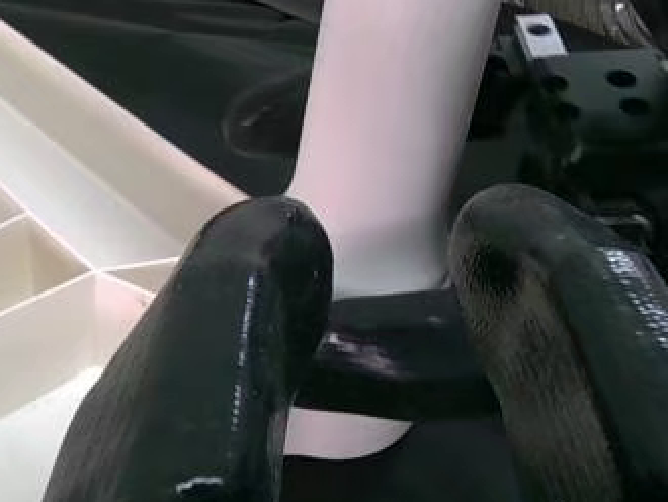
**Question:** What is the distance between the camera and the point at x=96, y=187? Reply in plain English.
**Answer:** The point at x=96, y=187 has a depth from the camera of 258 mm.

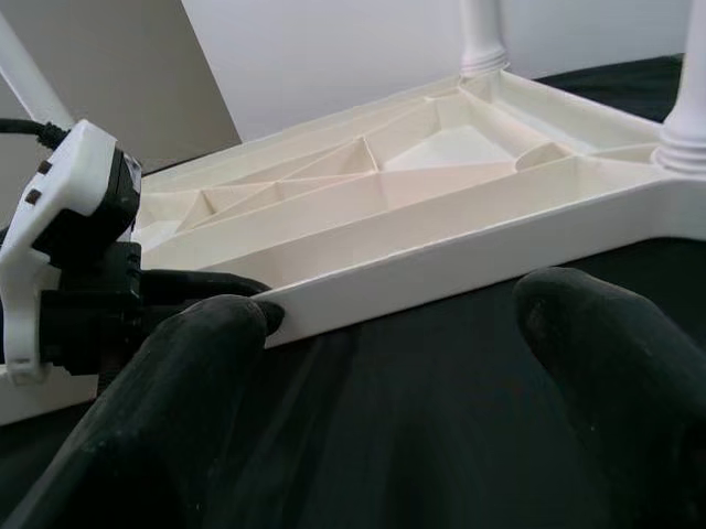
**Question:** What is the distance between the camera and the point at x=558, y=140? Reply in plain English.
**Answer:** The point at x=558, y=140 has a depth from the camera of 306 mm.

